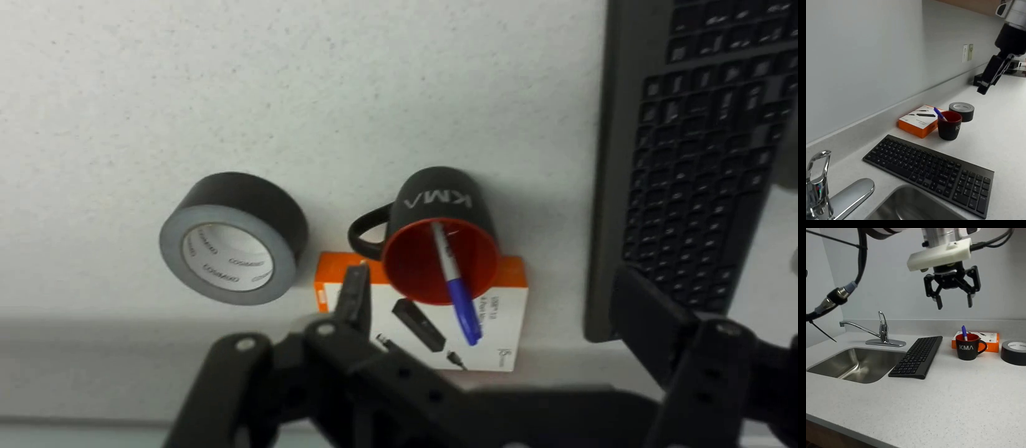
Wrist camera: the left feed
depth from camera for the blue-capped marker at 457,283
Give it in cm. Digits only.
35.0
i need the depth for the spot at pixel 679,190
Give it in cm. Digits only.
36.4
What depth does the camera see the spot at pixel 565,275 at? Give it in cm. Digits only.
44.8
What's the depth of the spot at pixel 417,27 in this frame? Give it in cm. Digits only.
31.8
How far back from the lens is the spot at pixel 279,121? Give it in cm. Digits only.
36.9
